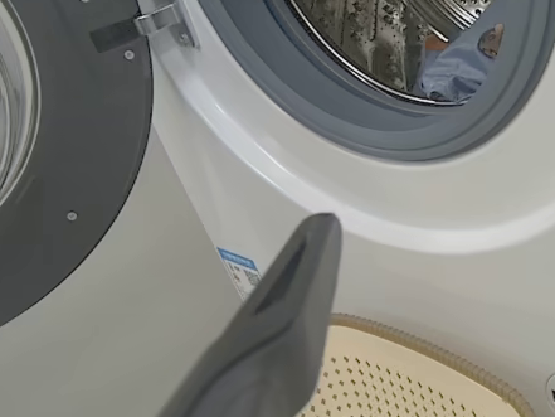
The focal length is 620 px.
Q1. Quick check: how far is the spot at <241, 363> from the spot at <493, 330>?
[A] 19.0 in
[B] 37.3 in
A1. A

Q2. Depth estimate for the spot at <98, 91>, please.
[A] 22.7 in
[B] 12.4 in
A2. A

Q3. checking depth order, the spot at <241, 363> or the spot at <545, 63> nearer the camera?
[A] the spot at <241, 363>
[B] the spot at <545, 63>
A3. A

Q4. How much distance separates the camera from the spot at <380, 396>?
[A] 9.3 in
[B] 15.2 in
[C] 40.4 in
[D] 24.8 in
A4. D

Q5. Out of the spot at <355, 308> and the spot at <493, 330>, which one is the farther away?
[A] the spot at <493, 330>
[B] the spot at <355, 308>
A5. B

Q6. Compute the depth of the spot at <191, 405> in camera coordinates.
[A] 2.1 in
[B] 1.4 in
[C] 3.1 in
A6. C

